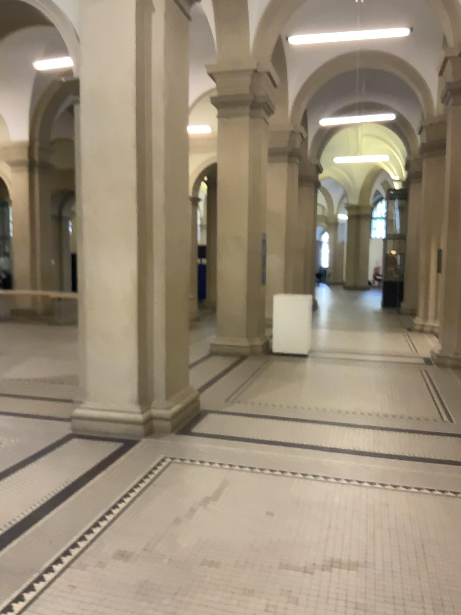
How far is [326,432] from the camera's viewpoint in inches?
187

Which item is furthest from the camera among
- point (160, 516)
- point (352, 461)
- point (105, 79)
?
point (105, 79)

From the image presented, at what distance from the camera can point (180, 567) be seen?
2682mm

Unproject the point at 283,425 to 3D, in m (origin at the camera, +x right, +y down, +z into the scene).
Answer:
(0.51, 1.18, 4.93)

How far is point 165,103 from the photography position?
4609 mm

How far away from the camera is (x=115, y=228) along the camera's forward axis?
4.60 metres

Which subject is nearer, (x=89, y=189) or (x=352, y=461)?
(x=352, y=461)

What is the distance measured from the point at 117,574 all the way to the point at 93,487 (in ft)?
3.40

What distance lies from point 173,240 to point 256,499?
7.73 feet

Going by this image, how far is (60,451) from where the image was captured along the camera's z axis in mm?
4242

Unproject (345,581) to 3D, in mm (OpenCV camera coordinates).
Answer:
(578, 1394, 2574)

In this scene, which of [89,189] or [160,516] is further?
[89,189]

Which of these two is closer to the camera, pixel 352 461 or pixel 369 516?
pixel 369 516

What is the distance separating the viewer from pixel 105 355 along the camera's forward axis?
4730 mm

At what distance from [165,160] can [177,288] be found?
1.15 metres

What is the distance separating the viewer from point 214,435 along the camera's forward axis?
4688mm

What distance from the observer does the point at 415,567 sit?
2.69 meters

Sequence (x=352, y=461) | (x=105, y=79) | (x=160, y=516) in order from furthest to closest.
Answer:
(x=105, y=79)
(x=352, y=461)
(x=160, y=516)

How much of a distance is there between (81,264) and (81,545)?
2.57 meters

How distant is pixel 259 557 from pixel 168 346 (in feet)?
7.75

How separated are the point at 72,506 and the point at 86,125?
313cm

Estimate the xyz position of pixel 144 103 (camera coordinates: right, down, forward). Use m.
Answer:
(-0.75, -1.74, 4.57)

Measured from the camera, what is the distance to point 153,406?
4.75 m
